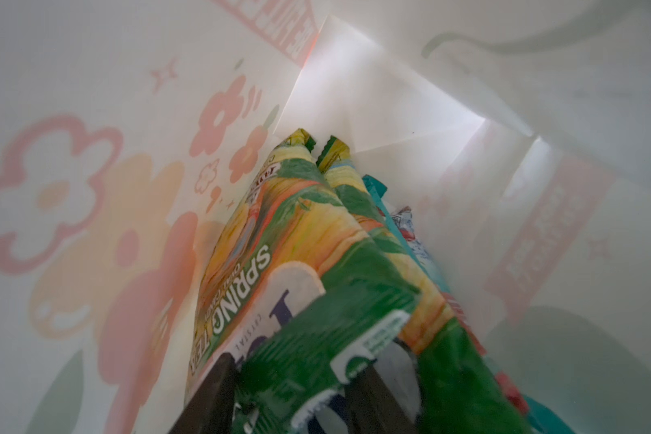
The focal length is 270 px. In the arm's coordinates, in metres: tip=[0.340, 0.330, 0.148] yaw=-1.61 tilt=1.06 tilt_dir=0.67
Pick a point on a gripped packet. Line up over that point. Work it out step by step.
Gripped packet: at (300, 272)
Going straight down, the gripper lands at: (286, 367)
Error right in the picture ≈ 0.012 m
Error up in the picture ≈ 0.029 m
Picture right, in the arm's axes = (cos(yaw), sin(yaw)) = (cos(-1.61), sin(-1.61)) = (-0.039, -0.999)
Picture up, in the arm's axes = (-sin(yaw), cos(yaw)) = (0.999, -0.039)
Move = error right · picture right + error up · picture up = 0.012 · (-0.039, -0.999) + 0.029 · (0.999, -0.039) = (0.029, -0.013) m
Goal = tip + move = (0.340, 0.330) + (0.029, -0.013) = (0.369, 0.317) m
Distance to move = √(0.029² + (-0.013)²) = 0.032 m
Lined up before moving (within 0.02 m)? 0.032 ≥ 0.02, so no
